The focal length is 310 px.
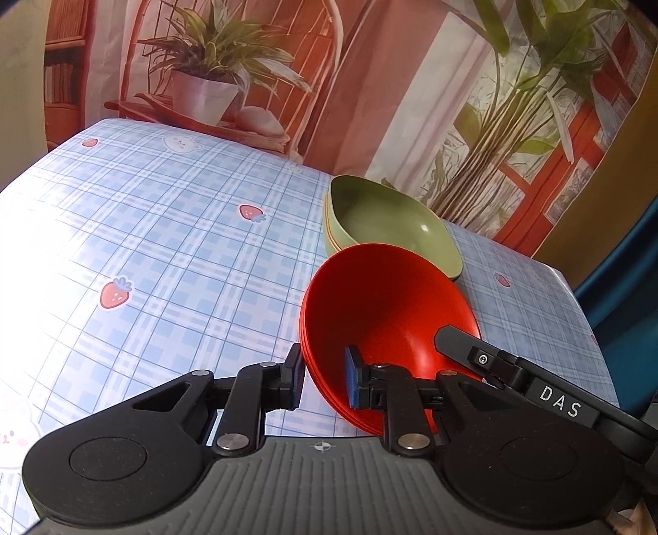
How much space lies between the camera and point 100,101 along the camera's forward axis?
460 millimetres

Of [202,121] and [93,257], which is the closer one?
[93,257]

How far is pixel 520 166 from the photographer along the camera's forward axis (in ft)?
1.451

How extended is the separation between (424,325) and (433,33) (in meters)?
0.429

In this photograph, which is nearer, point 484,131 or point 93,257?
point 93,257

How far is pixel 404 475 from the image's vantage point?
49 millimetres

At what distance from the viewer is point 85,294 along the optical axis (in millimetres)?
185

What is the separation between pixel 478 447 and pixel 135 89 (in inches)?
27.85

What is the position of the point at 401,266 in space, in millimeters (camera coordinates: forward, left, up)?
(191, -50, 7)

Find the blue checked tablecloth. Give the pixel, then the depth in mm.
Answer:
[164,255], 237 mm

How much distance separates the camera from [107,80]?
0.428 m

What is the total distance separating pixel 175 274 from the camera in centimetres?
22.9

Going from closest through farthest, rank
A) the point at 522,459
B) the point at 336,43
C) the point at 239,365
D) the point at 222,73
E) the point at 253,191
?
the point at 522,459 < the point at 239,365 < the point at 253,191 < the point at 336,43 < the point at 222,73

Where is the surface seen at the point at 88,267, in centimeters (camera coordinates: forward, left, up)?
(20.0, 19.3, 0.8)

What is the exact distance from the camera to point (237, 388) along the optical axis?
83 millimetres

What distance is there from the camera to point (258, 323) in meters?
0.227

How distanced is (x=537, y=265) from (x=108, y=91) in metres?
0.969

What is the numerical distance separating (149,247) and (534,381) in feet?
0.937
